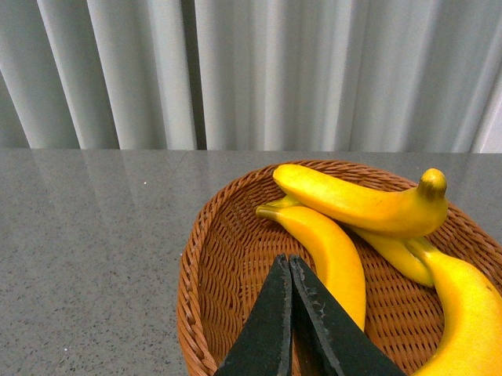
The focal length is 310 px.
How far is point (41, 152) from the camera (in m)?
0.611
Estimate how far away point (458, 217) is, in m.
0.299
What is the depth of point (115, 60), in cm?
53.6
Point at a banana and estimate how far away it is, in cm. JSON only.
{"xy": [333, 251], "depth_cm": 27.9}
